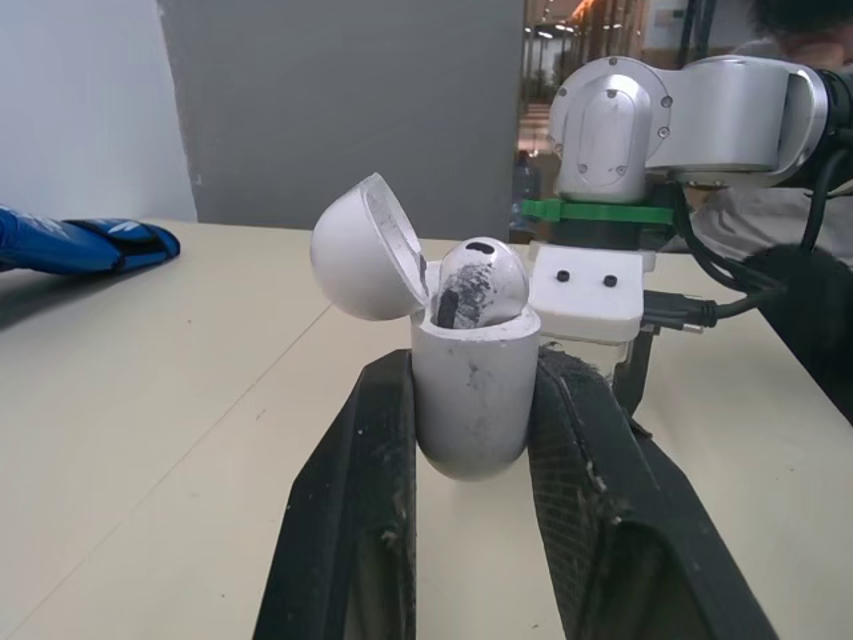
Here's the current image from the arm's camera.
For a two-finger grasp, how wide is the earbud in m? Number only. 0.013
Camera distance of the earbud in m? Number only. 0.078
